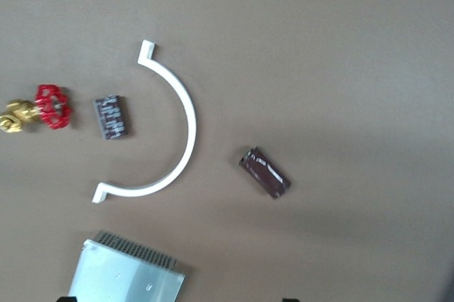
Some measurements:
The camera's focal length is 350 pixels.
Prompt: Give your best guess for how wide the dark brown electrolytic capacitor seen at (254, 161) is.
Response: 2.6 cm

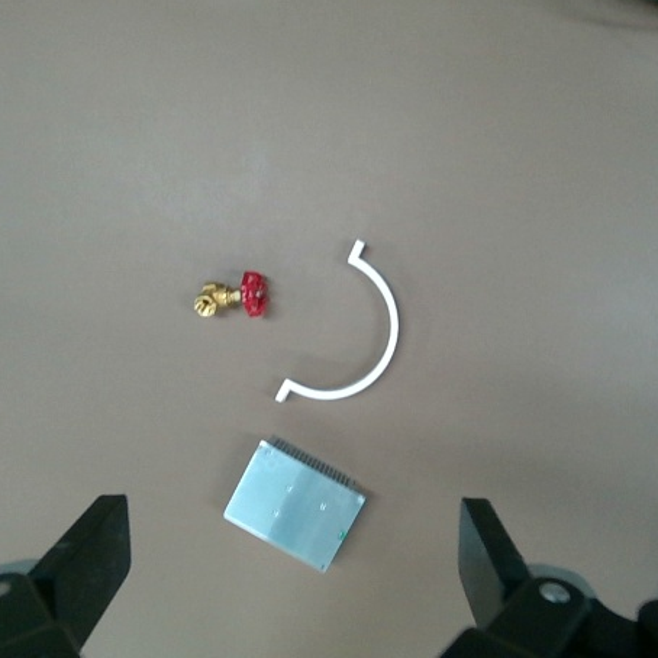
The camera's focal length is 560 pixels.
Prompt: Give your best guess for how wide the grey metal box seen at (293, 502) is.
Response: 13.0 cm

